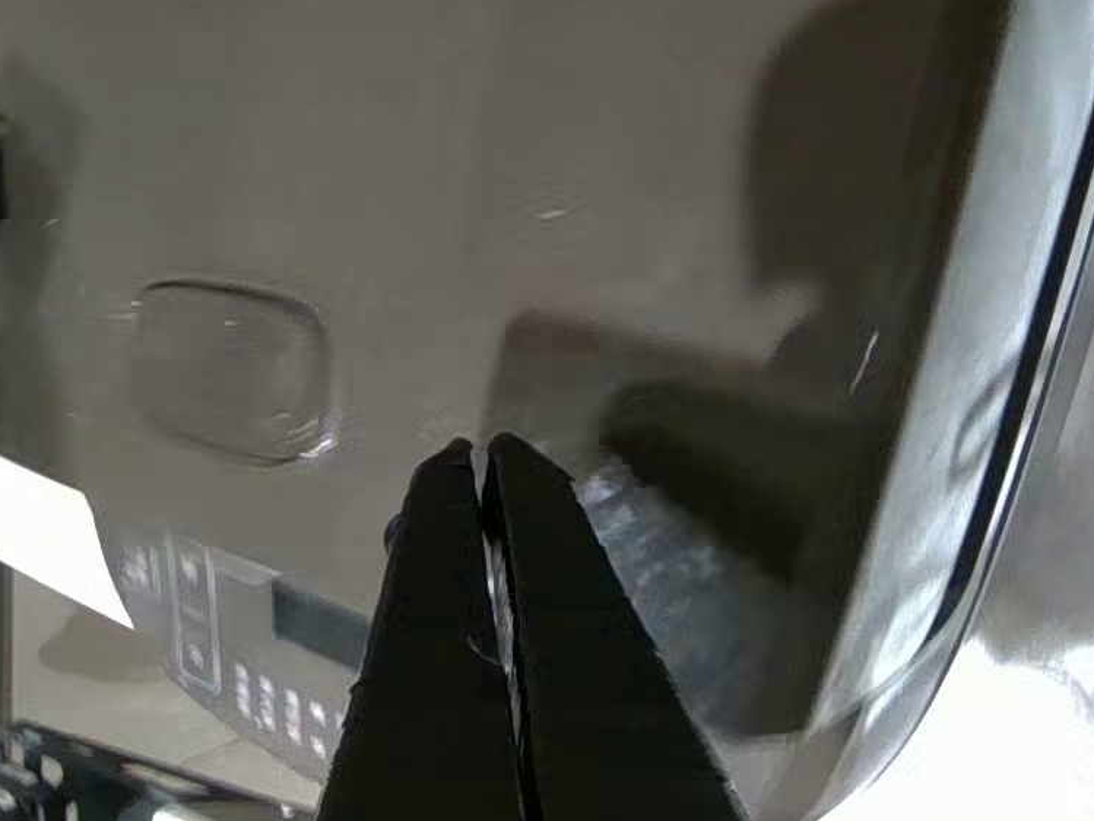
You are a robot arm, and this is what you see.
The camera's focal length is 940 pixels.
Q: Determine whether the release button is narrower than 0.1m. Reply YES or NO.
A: YES.
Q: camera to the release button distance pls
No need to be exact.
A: About 0.23m.
